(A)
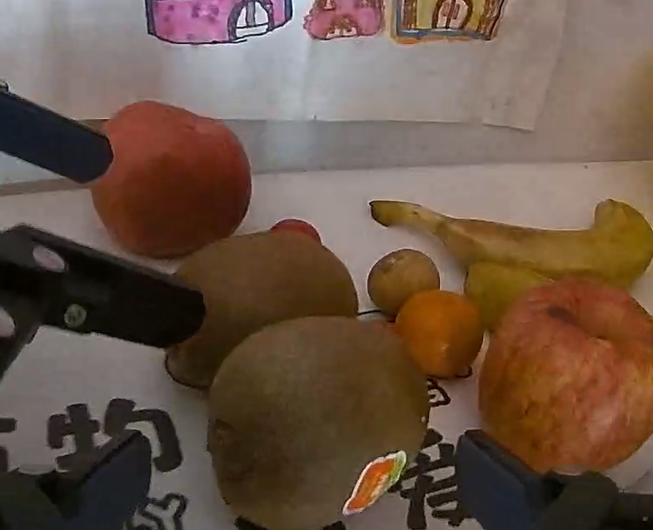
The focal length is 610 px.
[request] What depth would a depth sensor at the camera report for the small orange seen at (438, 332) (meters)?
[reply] 0.218 meters
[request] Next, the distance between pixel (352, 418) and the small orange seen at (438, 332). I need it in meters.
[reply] 0.089 meters
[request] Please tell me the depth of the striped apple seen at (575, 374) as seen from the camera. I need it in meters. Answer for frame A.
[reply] 0.162 meters
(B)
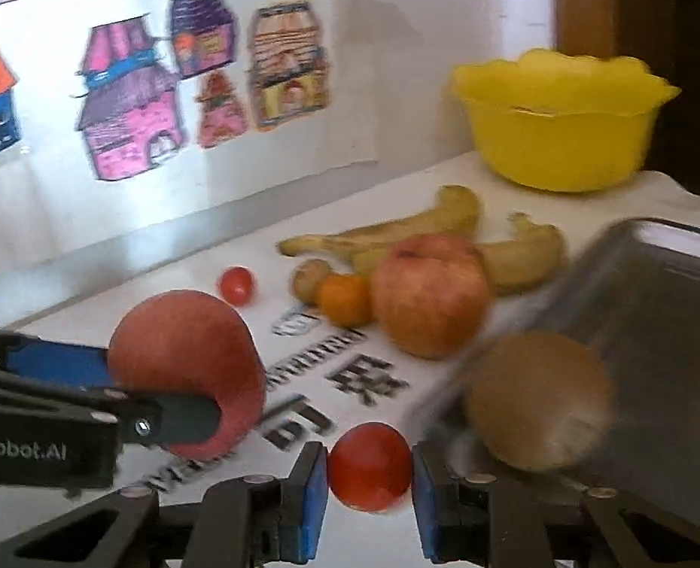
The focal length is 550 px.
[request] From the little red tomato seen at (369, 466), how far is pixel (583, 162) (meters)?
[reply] 0.407 meters
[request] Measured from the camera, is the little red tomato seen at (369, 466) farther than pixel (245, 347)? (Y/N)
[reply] N
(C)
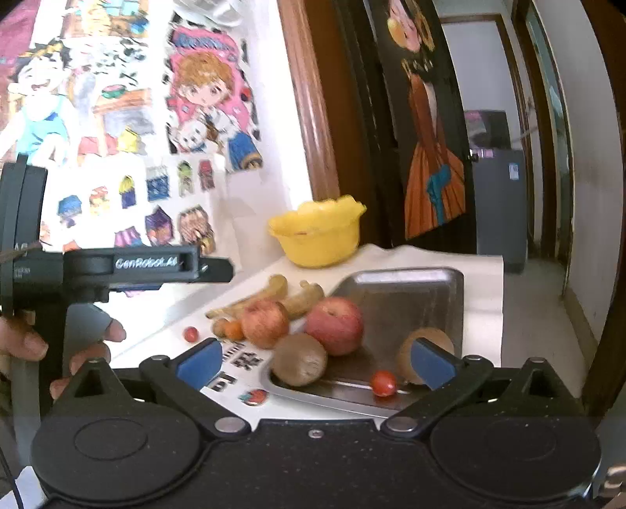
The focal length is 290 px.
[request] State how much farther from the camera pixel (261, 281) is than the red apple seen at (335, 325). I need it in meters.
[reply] 0.294 meters
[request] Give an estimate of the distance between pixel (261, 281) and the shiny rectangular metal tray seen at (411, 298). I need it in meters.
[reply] 0.317 meters
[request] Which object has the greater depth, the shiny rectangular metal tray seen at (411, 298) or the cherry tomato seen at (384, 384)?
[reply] the shiny rectangular metal tray
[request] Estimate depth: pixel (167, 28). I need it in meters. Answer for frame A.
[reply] 0.280 meters
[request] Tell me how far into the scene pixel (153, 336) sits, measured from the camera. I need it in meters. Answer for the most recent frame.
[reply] 0.436 meters
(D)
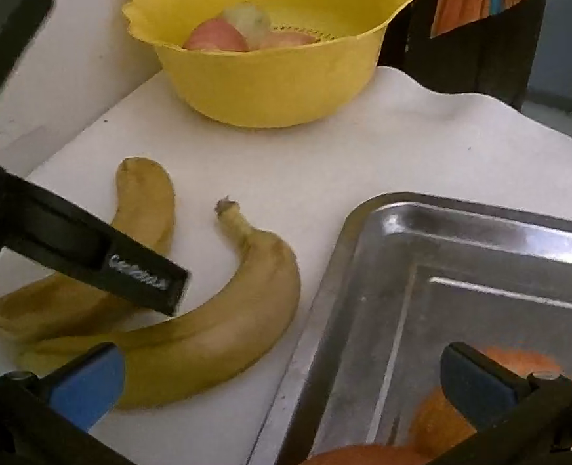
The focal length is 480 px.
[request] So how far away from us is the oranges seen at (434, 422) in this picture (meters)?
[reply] 0.157 meters
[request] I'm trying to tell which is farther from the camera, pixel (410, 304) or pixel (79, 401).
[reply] pixel (410, 304)
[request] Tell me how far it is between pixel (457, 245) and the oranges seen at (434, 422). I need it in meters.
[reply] 0.140 meters
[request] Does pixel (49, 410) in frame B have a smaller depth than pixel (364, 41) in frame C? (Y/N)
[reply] Y
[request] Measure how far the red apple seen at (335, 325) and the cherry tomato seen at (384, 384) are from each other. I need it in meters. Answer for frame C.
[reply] 0.087 meters
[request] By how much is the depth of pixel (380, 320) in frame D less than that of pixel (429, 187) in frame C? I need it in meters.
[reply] 0.821 meters
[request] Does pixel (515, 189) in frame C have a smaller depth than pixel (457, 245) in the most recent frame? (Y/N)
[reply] N
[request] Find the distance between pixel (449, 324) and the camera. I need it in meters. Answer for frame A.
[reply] 0.219 meters
